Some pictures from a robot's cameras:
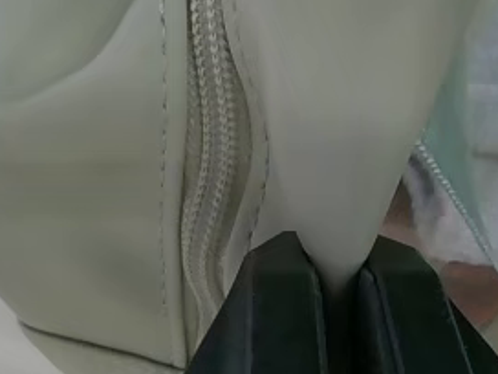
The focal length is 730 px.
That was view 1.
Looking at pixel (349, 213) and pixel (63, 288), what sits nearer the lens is pixel (349, 213).
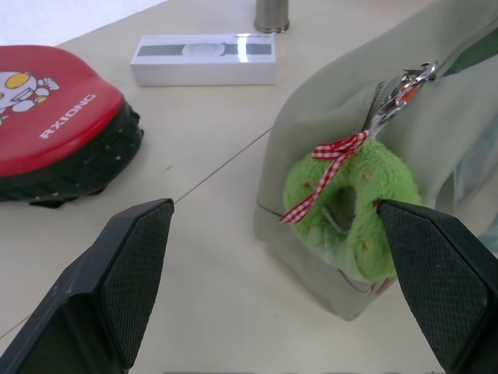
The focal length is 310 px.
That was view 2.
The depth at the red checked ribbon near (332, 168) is 125 mm.
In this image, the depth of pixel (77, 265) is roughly 64 mm.
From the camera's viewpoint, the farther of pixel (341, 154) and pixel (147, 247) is pixel (341, 154).
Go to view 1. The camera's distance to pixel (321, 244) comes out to 86 mm.
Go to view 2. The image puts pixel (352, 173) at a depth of 128 mm.
